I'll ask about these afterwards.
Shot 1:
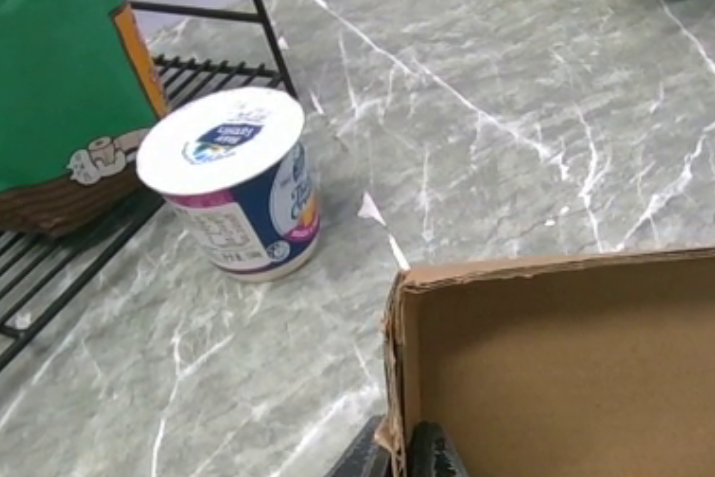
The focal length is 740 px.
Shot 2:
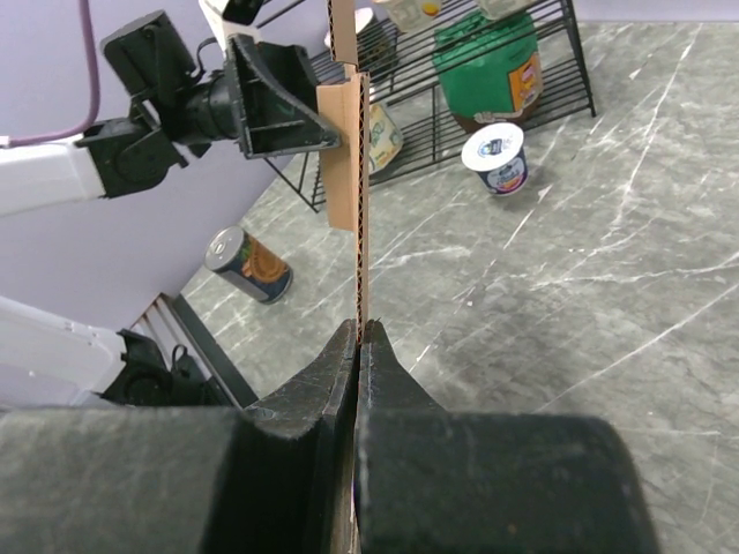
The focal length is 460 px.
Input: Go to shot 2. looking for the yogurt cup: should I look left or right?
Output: right
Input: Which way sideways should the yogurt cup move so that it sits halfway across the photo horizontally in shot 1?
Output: right
